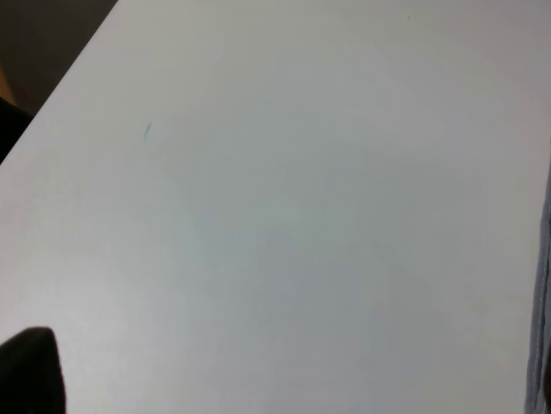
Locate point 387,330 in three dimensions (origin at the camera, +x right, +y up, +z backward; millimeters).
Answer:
(56, -62, -293)

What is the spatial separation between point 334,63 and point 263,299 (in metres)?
0.196

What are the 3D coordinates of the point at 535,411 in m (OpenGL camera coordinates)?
(0.044, -0.035, -0.100)

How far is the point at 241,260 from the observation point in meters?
0.304

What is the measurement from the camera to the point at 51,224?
0.975 feet

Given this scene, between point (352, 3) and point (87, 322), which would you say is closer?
point (87, 322)

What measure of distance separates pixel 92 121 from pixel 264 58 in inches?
4.99

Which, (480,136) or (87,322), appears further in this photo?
(480,136)

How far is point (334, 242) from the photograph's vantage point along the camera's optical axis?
12.59 inches

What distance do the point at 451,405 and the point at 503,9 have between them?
35.1 cm

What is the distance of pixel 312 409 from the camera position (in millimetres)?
263

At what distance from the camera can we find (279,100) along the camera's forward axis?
381mm

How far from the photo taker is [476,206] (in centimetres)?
35.3

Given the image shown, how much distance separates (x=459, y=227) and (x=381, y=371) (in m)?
0.107

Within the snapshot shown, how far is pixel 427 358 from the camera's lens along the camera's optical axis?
0.945 feet

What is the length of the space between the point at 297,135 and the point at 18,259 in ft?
0.568

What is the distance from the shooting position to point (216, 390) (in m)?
0.262

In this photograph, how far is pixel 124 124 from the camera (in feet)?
1.133

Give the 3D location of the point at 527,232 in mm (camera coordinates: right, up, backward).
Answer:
(148, -15, -346)

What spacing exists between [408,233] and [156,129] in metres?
0.158
